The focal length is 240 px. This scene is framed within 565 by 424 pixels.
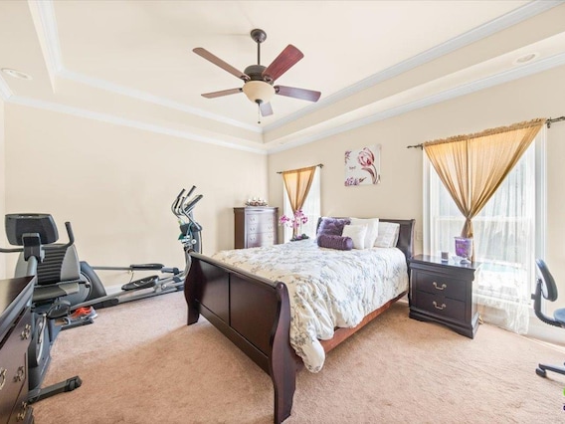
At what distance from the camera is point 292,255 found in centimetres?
271

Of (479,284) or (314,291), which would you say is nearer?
(314,291)

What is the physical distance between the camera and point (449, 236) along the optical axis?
9.75 ft

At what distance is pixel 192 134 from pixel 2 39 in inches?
100

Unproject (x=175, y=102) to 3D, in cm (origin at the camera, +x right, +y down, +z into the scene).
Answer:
(-175, -182, 407)

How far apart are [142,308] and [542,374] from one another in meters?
4.28

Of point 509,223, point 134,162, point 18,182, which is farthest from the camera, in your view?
point 134,162

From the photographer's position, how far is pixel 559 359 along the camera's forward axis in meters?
1.94

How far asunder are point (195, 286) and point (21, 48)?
279 cm

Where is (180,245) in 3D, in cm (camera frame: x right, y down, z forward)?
(-186, 62, 454)

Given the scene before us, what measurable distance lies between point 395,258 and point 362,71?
2448 millimetres

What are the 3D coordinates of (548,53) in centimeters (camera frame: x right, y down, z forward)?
(254, -151, 212)

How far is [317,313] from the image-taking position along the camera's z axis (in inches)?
68.7

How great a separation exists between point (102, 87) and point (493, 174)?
5.16 meters

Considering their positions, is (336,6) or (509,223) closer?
(336,6)

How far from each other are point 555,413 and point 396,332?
3.90 feet

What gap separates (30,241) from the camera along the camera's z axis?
2027 millimetres

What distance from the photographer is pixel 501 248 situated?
2.54 meters

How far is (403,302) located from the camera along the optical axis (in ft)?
10.9

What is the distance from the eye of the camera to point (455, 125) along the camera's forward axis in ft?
9.48

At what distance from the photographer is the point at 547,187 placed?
2259mm

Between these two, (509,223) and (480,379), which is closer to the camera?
(480,379)

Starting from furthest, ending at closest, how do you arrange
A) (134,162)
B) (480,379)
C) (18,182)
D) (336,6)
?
(134,162) → (18,182) → (336,6) → (480,379)
